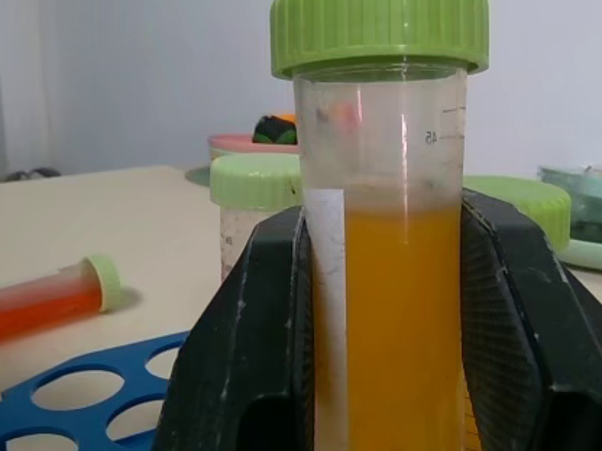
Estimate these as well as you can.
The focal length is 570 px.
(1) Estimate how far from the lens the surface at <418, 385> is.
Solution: About 8.4 centimeters
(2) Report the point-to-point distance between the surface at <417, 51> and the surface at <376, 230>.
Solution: About 2.4 centimeters
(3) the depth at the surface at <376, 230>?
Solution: About 7.7 centimeters
